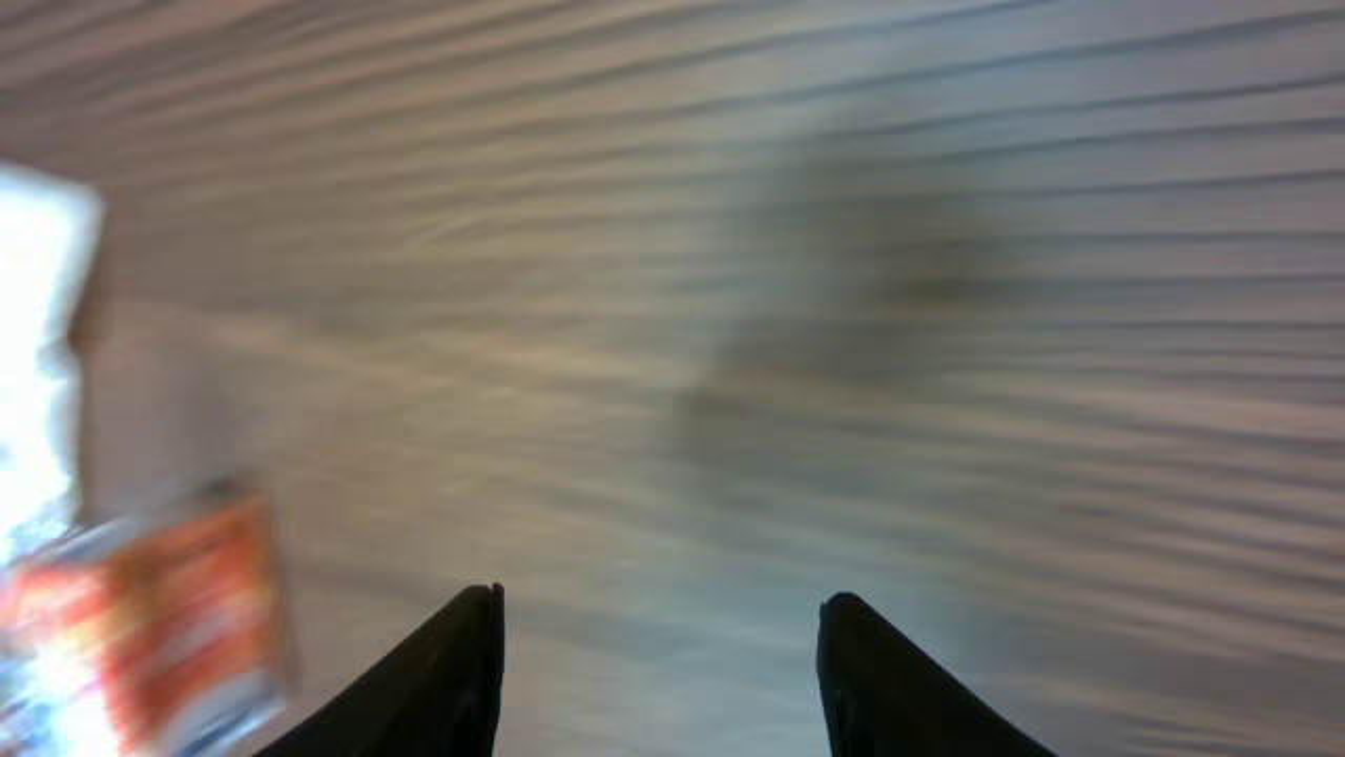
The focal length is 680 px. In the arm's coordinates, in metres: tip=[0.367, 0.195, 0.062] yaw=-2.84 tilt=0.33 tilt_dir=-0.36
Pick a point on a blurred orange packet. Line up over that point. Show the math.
Blurred orange packet: pixel (146, 610)
Spot straight below the gripper: (744, 461)
Error right in the image ~ -0.148 m
Error up in the image ~ -0.044 m
Image right, in the arm's axes = (cos(yaw), sin(yaw)) = (cos(-2.84), sin(-2.84)) = (-0.955, -0.297)
Image up, in the arm's axes = (-sin(yaw), cos(yaw)) = (0.297, -0.955)
Move = error right * image right + error up * image up = -0.148 * (-0.955, -0.297) + (-0.044) * (0.297, -0.955) = (0.128, 0.086) m
Goal = tip + move = (0.367, 0.195) + (0.128, 0.086) = (0.495, 0.281) m
Distance to move = sqrt(0.128**2 + 0.086**2) = 0.154 m
Already lined up (within 0.02 m)? 0.154 >= 0.02, so no
